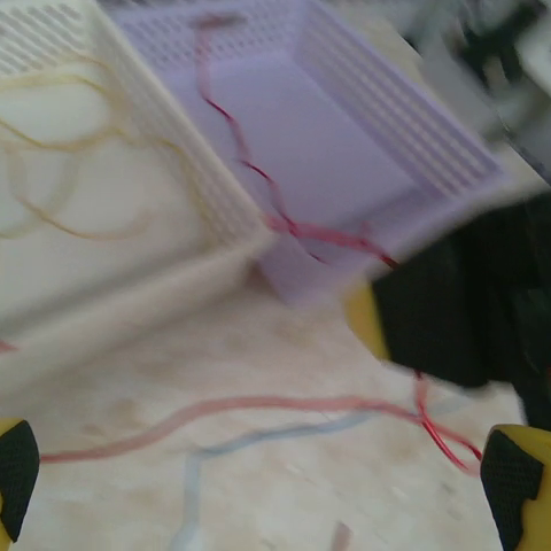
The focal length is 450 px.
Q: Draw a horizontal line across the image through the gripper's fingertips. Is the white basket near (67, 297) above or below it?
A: Above
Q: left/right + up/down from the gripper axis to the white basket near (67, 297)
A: Left: 14.8 centimeters and down: 9.5 centimeters
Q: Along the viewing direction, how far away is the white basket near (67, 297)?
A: 35.1 centimeters
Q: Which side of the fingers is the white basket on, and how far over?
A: Left: 14.8 centimeters
